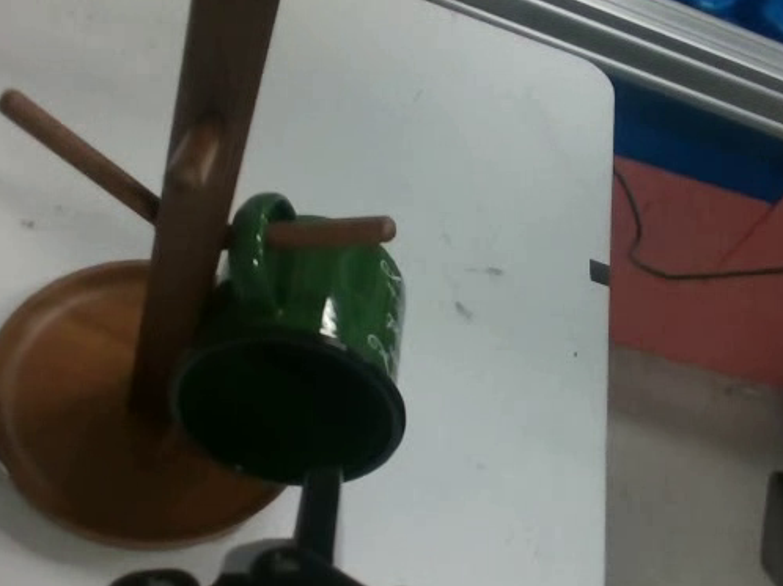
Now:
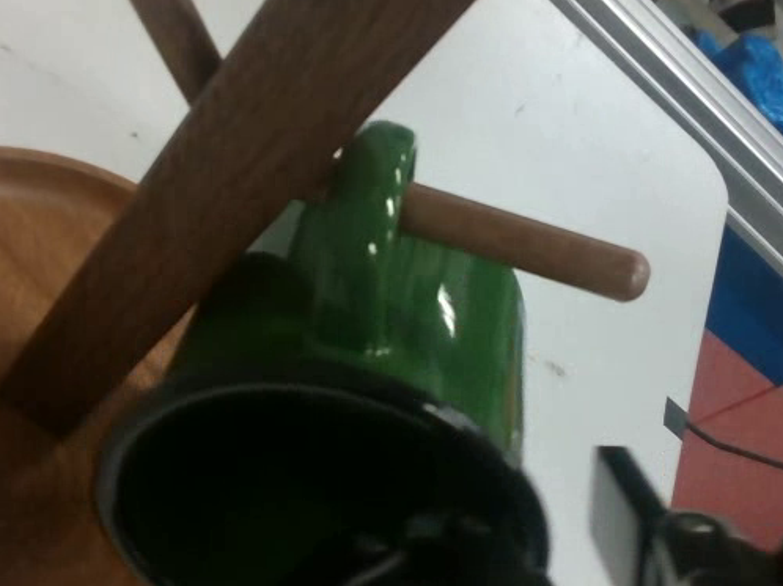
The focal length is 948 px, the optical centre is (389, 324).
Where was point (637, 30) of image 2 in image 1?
out of view
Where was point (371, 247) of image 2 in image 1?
[255, 261]
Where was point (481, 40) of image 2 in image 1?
[372, 55]
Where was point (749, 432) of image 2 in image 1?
[771, 250]
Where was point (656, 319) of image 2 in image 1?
[566, 208]
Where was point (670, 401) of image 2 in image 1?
[593, 262]
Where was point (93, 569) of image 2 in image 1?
[214, 483]
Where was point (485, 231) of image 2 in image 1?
[306, 238]
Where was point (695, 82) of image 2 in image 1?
out of view
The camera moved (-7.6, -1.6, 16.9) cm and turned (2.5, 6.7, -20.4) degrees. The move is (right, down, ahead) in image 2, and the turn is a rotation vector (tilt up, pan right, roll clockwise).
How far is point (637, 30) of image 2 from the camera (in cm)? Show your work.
In image 1: out of view, so can't triangulate
Estimated depth: about 74.3 cm
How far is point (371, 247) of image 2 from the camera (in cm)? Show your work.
In image 1: (255, 261)
Lens distortion: small
Without the rotation = (255, 261) rotated by (-2.5, -6.7, 20.4) degrees = (166, 237)
Shift in x = 166 - 371 = -205 px
Pixels from centre = 166 - 389 = -223 px
Depth = (focal length * move right - pixels from centre * move ahead) / shift = (948 * (-7.6) - (-223) * 16.9) / (-205) = (-7204.8 - (-3768.7)) / (-205) = -3436.1 / (-205) = 16.8 cm
